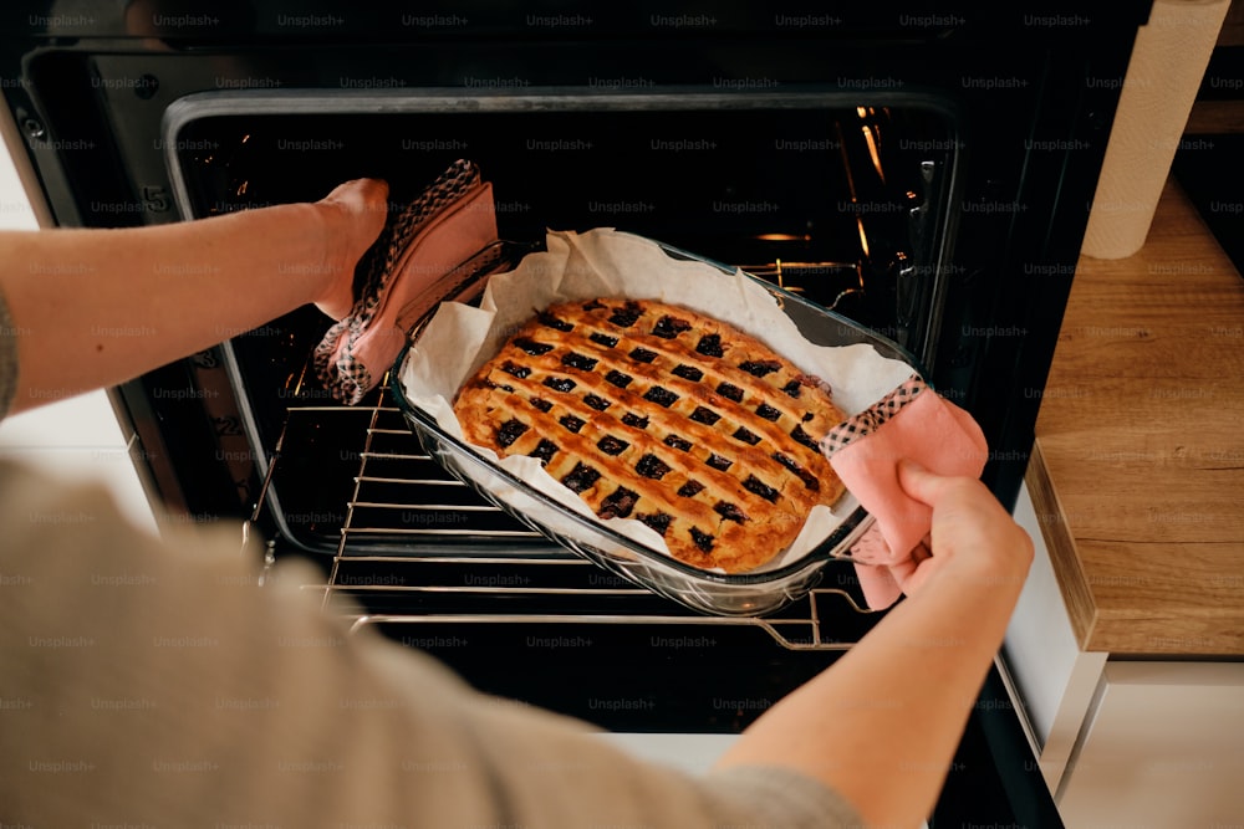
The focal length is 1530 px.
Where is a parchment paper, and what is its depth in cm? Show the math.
Position in the image: (636, 281)
Endpoints: (431, 322), (901, 382)
Size in the image = sqrt((901 - 431)**2 + (382 - 322)**2) = 474 px
True size ~ 31.6 cm
Distance from the camera = focal length * true size / size in the image = 1530 * 31.6 / 474 = 102.0 cm
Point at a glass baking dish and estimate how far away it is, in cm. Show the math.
Position in the image: (613, 541)
Endpoints: (401, 410), (863, 530)
Size in the image = sqrt((863 - 401)**2 + (530 - 410)**2) = 477 px
True size ~ 28.4 cm
Distance from the camera = focal length * true size / size in the image = 1530 * 28.4 / 477 = 91.1 cm
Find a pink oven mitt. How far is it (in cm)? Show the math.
Position in the image: (406, 277)
Endpoints: (329, 389), (478, 170)
Size in the image = sqrt((478 - 329)**2 + (389 - 170)**2) = 265 px
True size ~ 16.3 cm
Distance from the camera = focal length * true size / size in the image = 1530 * 16.3 / 265 = 94.1 cm
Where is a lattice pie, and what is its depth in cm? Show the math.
Position in the image: (663, 423)
Endpoints: (488, 363), (839, 490)
Size in the image = sqrt((839 - 488)**2 + (490 - 363)**2) = 373 px
True size ~ 23.9 cm
Distance from the camera = focal length * true size / size in the image = 1530 * 23.9 / 373 = 98.0 cm
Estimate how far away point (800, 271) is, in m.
1.095
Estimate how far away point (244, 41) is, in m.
0.813
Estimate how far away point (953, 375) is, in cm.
91.7
